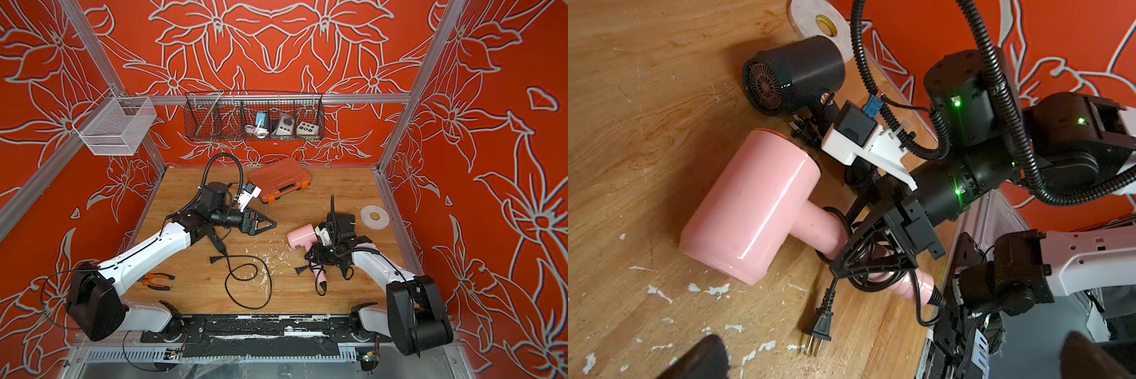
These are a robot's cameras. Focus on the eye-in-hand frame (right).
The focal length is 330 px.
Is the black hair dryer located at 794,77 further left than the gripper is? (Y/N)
Y
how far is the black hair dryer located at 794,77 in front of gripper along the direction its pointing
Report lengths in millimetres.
For the fingertips to be even with the black hair dryer located at 794,77, the arm must advance 305 millimetres.
